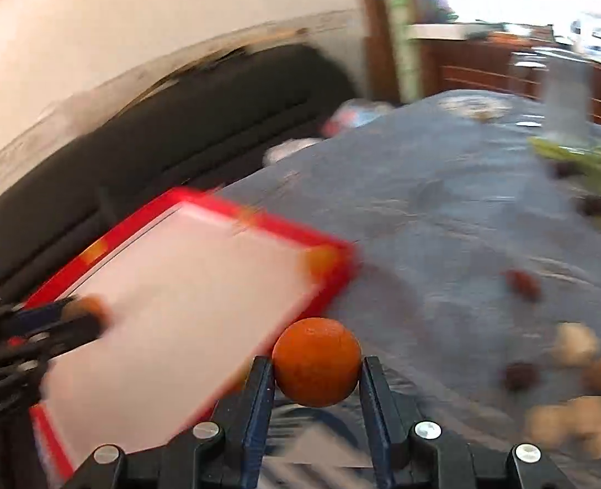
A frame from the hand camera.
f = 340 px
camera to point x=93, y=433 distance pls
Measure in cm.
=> Looks like 18.0cm.
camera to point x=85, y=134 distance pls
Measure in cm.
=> Looks like 90.4cm.
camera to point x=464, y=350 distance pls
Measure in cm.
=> Looks like 18.8cm.
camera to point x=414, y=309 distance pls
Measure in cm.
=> Looks like 22.5cm.
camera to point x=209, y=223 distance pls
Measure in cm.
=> Looks like 36.1cm.
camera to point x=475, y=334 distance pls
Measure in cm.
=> Looks like 19.4cm.
